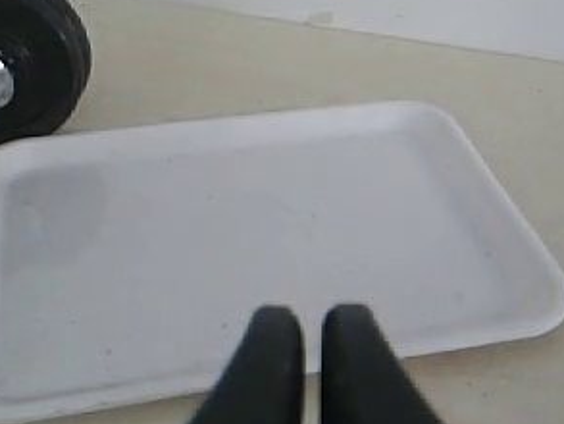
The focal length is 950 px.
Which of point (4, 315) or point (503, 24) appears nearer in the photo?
point (4, 315)

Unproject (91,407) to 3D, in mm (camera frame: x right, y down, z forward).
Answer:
(-71, 72, 368)

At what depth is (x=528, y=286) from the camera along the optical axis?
41.8cm

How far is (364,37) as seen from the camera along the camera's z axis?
2.038 feet

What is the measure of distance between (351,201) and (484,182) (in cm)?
7.0

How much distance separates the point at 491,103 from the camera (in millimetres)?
551

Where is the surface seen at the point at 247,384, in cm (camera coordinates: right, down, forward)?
(-0.3, 1.7, 9.6)

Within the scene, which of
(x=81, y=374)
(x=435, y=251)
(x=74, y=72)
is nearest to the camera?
(x=81, y=374)

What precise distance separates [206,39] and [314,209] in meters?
0.202

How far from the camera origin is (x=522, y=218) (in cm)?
45.6

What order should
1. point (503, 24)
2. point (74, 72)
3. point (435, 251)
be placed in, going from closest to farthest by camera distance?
1. point (435, 251)
2. point (74, 72)
3. point (503, 24)

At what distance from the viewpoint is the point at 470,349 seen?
1.278 feet

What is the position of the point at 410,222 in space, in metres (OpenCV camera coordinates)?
(0.062, 0.005, 0.456)

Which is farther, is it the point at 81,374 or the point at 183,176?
the point at 183,176

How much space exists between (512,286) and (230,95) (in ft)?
0.719

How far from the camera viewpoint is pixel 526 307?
0.408m

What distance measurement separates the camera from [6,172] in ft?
1.625

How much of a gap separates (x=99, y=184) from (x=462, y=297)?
7.61 inches

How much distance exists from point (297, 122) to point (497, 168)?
11.3 cm

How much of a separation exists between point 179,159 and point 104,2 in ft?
0.715

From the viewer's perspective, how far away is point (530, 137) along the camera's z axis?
51.9 cm

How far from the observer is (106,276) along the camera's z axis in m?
0.429

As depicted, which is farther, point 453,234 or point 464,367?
point 453,234
